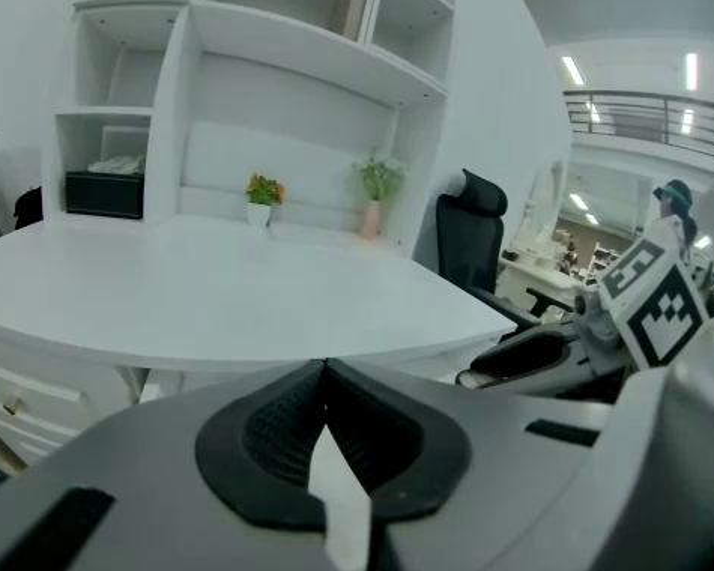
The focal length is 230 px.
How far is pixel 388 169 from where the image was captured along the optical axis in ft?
2.147

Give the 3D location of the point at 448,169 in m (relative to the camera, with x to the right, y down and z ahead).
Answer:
(0.419, -0.501, 0.901)

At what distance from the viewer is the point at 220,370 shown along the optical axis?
0.173 metres

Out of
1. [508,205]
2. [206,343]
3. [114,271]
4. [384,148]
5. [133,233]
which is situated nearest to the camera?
[206,343]

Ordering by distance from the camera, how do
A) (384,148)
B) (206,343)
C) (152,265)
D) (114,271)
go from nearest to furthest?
(206,343), (114,271), (152,265), (384,148)

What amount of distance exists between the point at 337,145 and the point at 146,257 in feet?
2.155

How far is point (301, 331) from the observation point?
0.783ft

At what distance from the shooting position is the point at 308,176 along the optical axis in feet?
2.229

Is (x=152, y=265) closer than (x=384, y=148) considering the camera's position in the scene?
Yes

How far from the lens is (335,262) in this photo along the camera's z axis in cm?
48.4

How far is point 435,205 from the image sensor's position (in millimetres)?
951

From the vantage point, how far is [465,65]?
2.305ft

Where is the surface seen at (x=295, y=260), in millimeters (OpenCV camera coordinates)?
(-120, -48, 429)

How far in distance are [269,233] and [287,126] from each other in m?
0.358

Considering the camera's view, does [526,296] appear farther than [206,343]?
Yes

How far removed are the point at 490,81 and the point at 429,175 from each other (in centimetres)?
84.7

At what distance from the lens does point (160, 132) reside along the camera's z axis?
28.8 centimetres

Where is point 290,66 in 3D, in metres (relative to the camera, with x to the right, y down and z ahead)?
(-0.177, -0.645, 0.467)

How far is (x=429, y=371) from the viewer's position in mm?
438

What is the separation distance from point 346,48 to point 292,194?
45.6 cm

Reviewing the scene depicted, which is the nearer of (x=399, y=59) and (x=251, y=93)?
(x=399, y=59)

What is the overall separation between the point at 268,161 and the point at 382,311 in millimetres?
588

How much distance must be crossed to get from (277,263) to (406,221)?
1.549 ft
